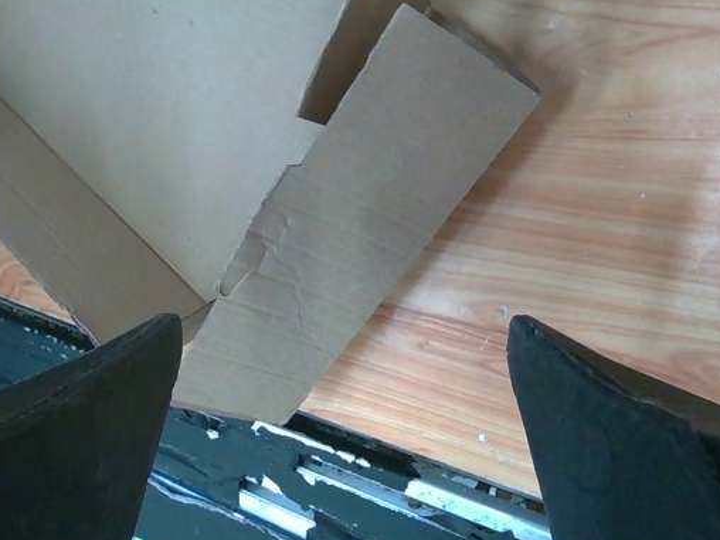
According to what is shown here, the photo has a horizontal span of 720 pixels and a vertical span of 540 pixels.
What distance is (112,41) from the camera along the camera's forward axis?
0.280 metres

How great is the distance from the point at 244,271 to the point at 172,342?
5.6 cm

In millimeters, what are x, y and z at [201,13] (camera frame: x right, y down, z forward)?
(-75, -121, 254)

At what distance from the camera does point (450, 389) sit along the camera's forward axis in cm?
24.3

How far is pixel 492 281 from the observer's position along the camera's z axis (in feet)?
0.738

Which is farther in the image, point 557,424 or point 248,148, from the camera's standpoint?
point 248,148

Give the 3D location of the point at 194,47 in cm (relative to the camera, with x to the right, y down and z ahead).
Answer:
(-8.0, -10.7, 26.0)

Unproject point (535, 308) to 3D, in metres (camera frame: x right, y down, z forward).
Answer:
(0.069, 0.015, 0.220)

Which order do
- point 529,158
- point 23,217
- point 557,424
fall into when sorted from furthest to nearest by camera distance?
point 23,217 > point 529,158 > point 557,424

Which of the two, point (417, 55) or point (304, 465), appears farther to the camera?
point (304, 465)

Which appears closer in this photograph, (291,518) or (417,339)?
(417,339)

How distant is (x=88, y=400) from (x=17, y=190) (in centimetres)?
23.6

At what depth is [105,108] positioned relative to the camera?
0.959 feet

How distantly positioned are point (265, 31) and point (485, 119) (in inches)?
4.69

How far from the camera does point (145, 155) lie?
0.943 feet

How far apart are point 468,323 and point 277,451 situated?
13.1 cm

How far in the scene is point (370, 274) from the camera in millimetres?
209

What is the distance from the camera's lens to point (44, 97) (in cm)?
31.0

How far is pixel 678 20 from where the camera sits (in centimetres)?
17.9

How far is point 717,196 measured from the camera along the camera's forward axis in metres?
0.186

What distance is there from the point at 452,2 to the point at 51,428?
0.194 metres

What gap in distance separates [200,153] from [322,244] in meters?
0.112

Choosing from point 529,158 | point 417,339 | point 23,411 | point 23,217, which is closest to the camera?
point 23,411
